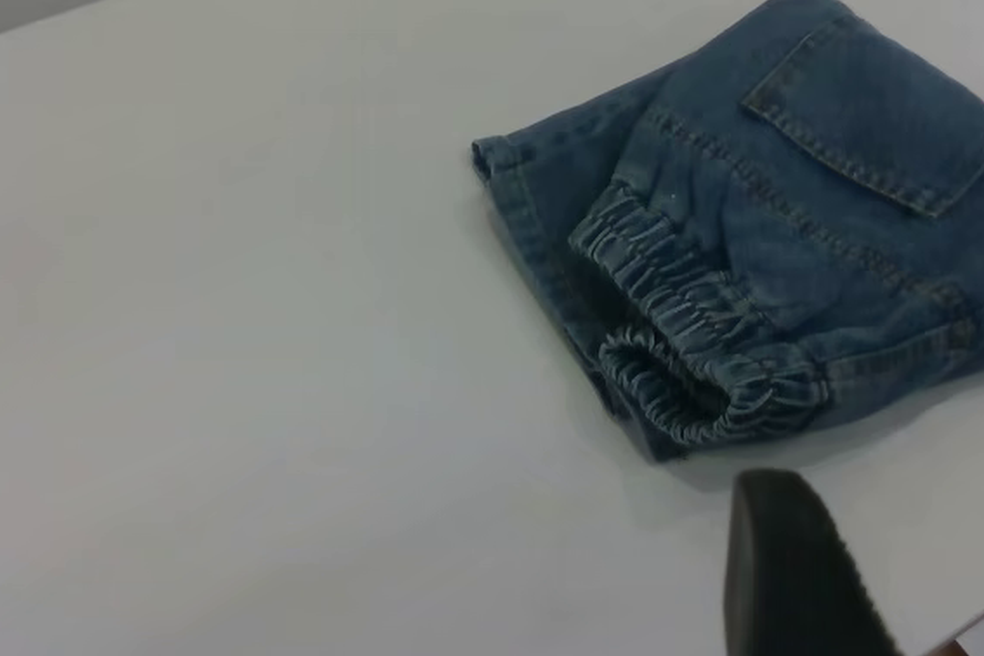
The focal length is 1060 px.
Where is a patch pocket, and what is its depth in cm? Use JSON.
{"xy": [865, 106], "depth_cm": 56.4}
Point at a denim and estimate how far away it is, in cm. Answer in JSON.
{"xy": [792, 229], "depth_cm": 51.6}
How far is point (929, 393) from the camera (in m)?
0.512
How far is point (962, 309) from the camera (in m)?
0.479
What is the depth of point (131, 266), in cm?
54.6
